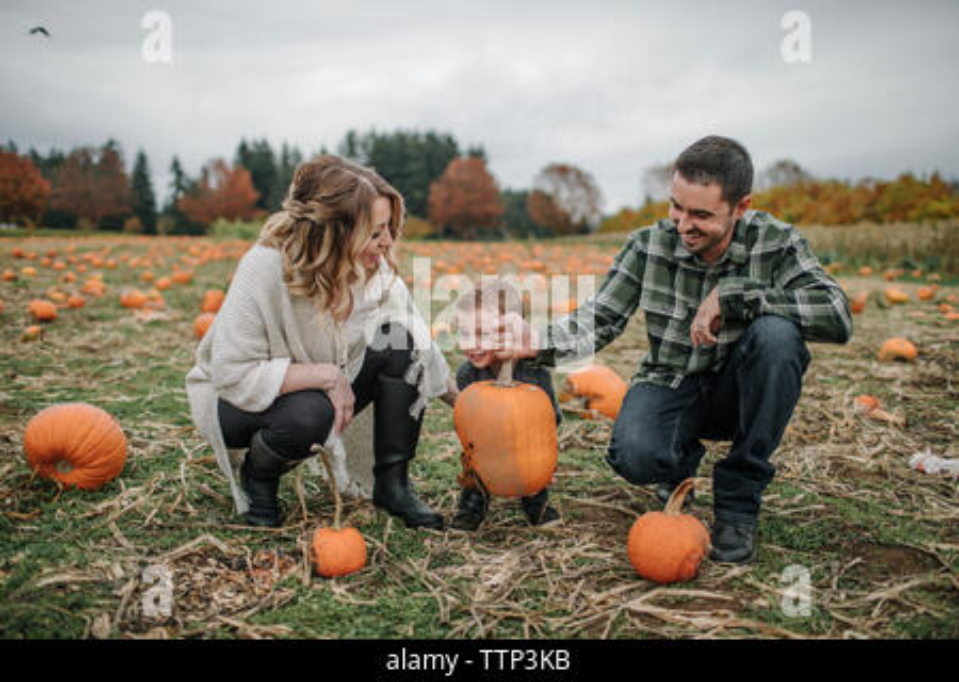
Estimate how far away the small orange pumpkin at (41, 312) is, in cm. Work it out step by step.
Opposite edges: (28, 310), (58, 310)
Actual size ≈ 29.6 cm
Size in the image = 58 − 28 = 30 px
Focal length ≈ 630 px
Distance from the camera = focal length × actual size ÷ size in the image = 630 × 29.6 ÷ 30 = 621.6 cm
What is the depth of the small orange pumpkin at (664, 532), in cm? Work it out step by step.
Opposite edges: (683, 481), (683, 581)
Actual size ≈ 33.6 cm
Size in the image = 581 − 481 = 100 px
Distance from the camera = focal length × actual size ÷ size in the image = 630 × 33.6 ÷ 100 = 211.7 cm
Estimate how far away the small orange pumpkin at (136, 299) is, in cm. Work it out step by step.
Opposite edges: (119, 299), (149, 299)
Actual size ≈ 33.2 cm
Size in the image = 149 − 119 = 30 px
Distance from the camera = focal length × actual size ÷ size in the image = 630 × 33.2 ÷ 30 = 697.2 cm
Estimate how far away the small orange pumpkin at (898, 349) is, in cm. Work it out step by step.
Opposite edges: (878, 351), (918, 352)
Actual size ≈ 33.5 cm
Size in the image = √((918 − 878)² + (352 − 351)²) = 40 px
Distance from the camera = focal length × actual size ÷ size in the image = 630 × 33.5 ÷ 40 = 527.6 cm
